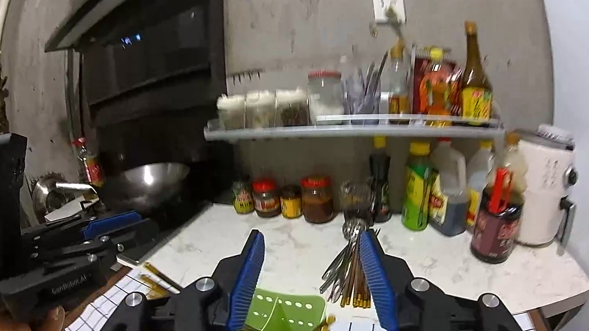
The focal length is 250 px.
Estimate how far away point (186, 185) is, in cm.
76.9
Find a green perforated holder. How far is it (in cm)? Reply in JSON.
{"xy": [279, 315], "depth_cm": 30.2}
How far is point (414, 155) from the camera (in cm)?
61.1
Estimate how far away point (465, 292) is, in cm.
39.5
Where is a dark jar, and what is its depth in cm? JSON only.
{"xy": [315, 187], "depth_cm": 69.8}
